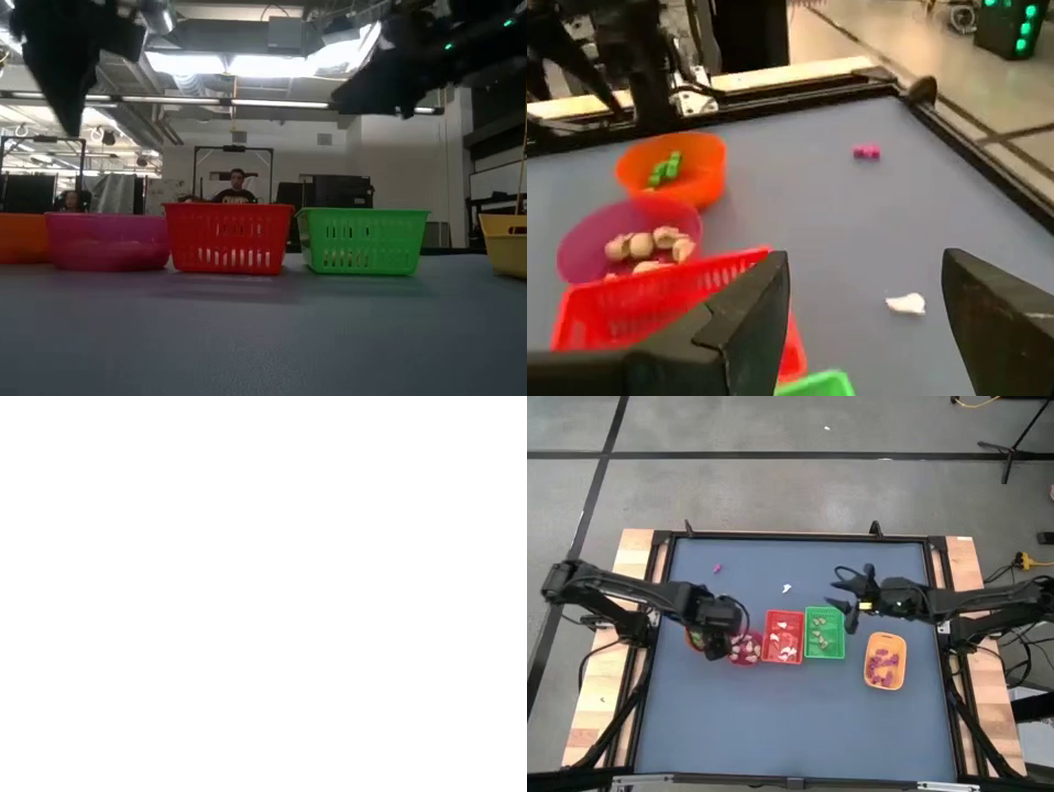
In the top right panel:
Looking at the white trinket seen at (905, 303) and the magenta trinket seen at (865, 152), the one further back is the magenta trinket.
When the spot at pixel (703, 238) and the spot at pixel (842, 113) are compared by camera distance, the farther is the spot at pixel (842, 113).
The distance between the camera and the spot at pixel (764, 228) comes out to 42.3 cm.
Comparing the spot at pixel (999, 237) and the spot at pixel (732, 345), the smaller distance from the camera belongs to the spot at pixel (732, 345).
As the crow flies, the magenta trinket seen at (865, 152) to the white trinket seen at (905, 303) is 23.7 cm.
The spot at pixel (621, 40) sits 49.7 cm from the camera.
